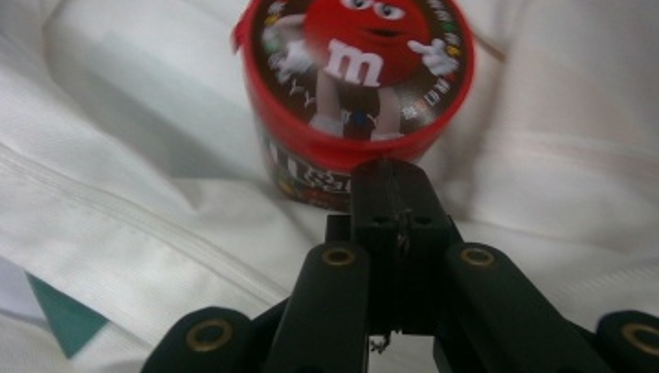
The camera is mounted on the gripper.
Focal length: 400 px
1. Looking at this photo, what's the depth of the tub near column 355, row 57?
The depth is 11.0 centimeters.
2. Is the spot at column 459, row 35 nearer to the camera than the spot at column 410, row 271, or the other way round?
I'd say the spot at column 410, row 271.
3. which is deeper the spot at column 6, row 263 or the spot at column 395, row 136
The spot at column 6, row 263 is further.
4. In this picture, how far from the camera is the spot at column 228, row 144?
17.3 centimeters from the camera.
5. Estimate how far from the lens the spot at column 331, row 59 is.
Roughly 11.0 centimeters.
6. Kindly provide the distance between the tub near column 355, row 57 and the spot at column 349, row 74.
Estimated: 0.5 centimeters.
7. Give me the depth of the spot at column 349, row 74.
10.9 centimeters from the camera.
